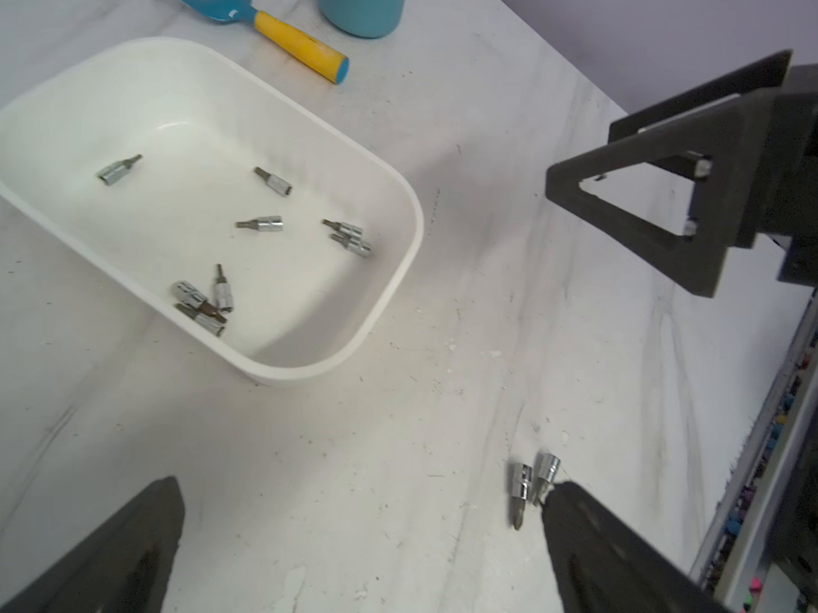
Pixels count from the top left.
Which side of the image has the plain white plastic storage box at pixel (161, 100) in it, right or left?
left
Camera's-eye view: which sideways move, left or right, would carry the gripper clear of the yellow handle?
right
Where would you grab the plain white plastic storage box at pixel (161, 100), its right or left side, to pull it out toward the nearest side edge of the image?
left
